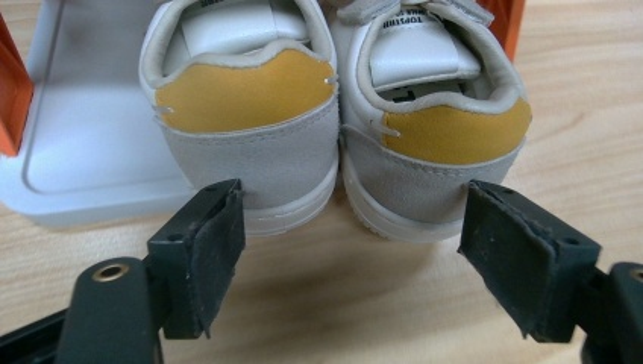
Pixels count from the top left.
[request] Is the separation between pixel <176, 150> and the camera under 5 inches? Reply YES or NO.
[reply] YES
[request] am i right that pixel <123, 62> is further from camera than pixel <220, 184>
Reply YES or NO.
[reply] YES
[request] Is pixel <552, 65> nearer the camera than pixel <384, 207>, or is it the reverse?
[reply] Pixel <384, 207> is closer to the camera.
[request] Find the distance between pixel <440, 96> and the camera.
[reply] It's roughly 3.0 inches from the lens.
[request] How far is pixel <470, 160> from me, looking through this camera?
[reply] 3.3 inches.
